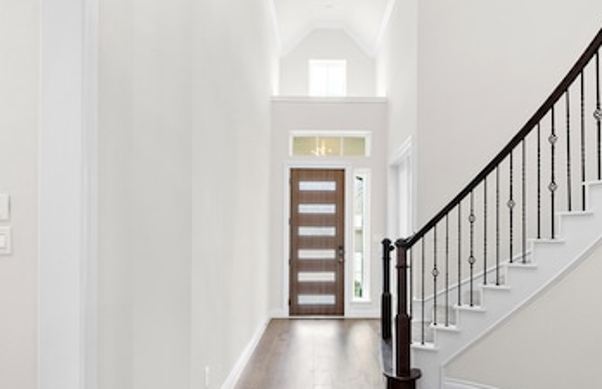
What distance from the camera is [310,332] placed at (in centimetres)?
597

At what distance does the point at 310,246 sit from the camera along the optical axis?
280 inches

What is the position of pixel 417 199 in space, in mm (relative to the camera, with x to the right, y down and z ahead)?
(1096, 55, 4780)

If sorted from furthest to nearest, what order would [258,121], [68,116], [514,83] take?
[258,121], [514,83], [68,116]

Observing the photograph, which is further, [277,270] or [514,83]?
[277,270]

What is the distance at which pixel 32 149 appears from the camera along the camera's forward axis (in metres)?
2.08

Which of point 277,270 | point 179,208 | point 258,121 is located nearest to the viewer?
point 179,208

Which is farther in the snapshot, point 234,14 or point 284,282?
point 284,282

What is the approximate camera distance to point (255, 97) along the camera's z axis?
223 inches

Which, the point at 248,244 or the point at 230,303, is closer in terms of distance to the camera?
the point at 230,303

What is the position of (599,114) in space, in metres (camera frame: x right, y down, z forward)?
(1.72, -0.45, 2.93)

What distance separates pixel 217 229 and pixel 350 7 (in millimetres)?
5325

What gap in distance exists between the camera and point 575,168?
13.7ft

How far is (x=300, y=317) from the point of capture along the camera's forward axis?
6.97 metres

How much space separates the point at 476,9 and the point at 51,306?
13.9 ft

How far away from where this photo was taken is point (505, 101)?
177 inches

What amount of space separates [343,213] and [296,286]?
119 centimetres

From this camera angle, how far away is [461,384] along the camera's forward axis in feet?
11.3

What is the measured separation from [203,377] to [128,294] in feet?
2.99

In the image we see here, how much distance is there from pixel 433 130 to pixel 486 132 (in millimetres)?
472

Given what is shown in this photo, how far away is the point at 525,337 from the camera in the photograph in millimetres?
3076

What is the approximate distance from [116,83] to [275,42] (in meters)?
5.88

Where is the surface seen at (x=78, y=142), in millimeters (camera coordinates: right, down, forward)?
(-771, -176, 1882)
